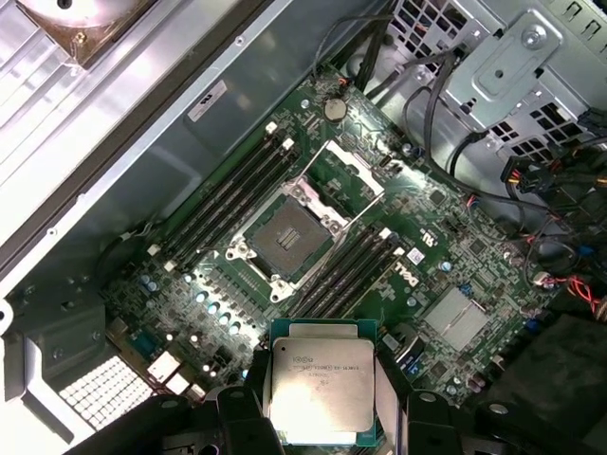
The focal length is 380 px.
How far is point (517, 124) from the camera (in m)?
0.32
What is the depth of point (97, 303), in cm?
28.6
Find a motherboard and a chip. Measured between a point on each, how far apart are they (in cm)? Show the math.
Motherboard: pixel (323, 220), depth: about 33.7 cm
Chip: pixel (294, 234), depth: about 33.7 cm
Gap across the image: about 2.9 cm
Depth gap = 33.7 - 33.7 = 0.0 cm
Distance = sqrt(gap across the image^2 + depth gap^2) = sqrt(2.9^2 + 0.0^2) = 2.9 cm
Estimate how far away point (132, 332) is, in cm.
33.3
